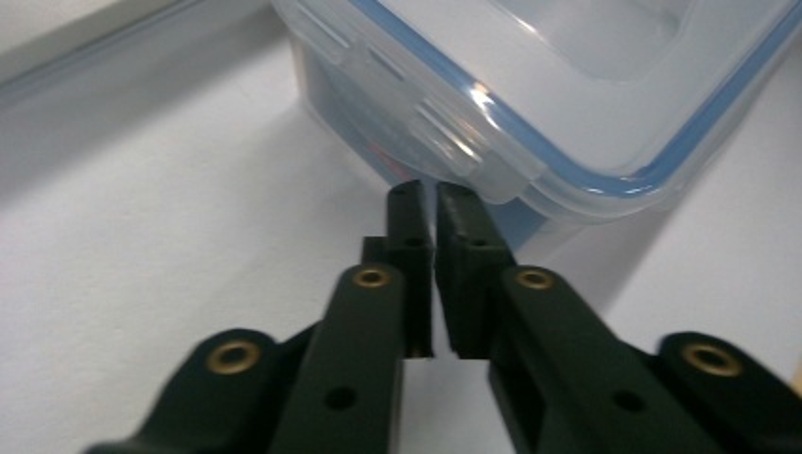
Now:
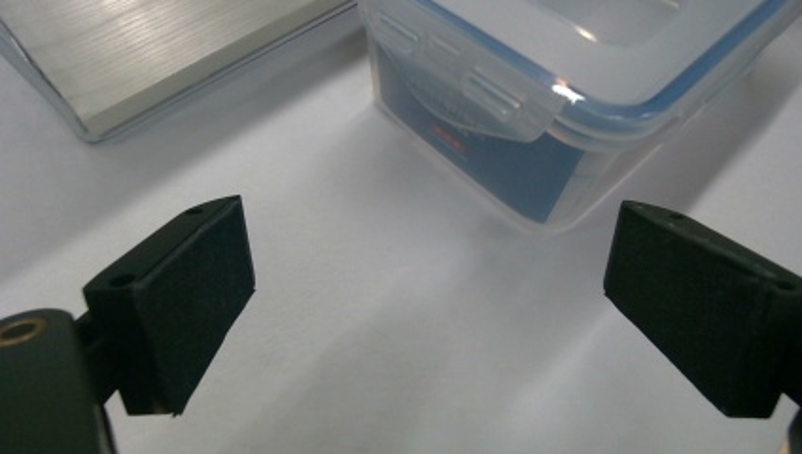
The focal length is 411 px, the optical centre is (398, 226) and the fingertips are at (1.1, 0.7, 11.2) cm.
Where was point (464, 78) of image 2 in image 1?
[410, 110]
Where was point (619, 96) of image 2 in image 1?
[604, 158]
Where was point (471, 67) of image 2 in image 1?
[420, 98]
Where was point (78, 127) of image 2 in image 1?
out of view
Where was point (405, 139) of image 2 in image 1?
[337, 149]
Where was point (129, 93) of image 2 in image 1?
out of view
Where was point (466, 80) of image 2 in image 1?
[412, 113]
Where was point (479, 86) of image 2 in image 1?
[429, 124]
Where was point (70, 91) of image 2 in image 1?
out of view
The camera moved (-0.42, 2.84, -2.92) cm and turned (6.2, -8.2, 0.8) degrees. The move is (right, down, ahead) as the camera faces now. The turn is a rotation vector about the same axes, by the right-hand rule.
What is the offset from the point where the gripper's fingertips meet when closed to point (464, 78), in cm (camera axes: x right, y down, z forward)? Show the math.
Match in image 1: (410, 110)
Lens distortion: small
Without the rotation = (410, 110) rotated by (-6.2, 8.2, -0.8) degrees = (467, 155)
Parallax in y = 155 - 78 = 77 px
Pixels from centre = 155 - 226 = -71 px
Depth = (focal length · move down - pixels from centre · move ahead) / parallax = (411 · 2.84 - (-71) · (-2.92)) / 77 = (1167.24 - 207.32) / 77 = 959.92 / 77 = 12.5 cm
Right of the camera = (x - centre x) · depth / focal length = (464 - 398) · 12.5 / 411 = 2.0 cm
Down from the camera = (y - centre y) · depth / focal length = (78 - 226) · 12.5 / 411 = -4.5 cm
From the fingertips = (right, down, depth) - fingertips = (2.0, -4.5, 12.5) - (1.1, 0.7, 11.2) = (0.9, -5.2, 1.3) cm
Between the fingers? no
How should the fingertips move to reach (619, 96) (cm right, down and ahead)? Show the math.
Match in image 1: (604, 158)
Lens distortion: small
Without the rotation = (604, 158) rotated by (-6.2, 8.2, -0.8) degrees = (680, 196)
Parallax in y = 196 - 96 = 100 px
Pixels from centre = 196 - 226 = -30 px
Depth = (focal length · move down - pixels from centre · move ahead) / parallax = (411 · 2.84 - (-30) · (-2.92)) / 100 = (1167.24 - 87.6) / 100 = 1079.64 / 100 = 10.8 cm
Right of the camera = (x - centre x) · depth / focal length = (619 - 398) · 10.8 / 411 = 5.8 cm
Down from the camera = (y - centre y) · depth / focal length = (96 - 226) · 10.8 / 411 = -3.4 cm
From the fingertips = (right, down, depth) - fingertips = (5.8, -3.4, 10.8) - (1.1, 0.7, 11.2) = (4.7, -4.1, -0.4) cm
Between the fingers? no
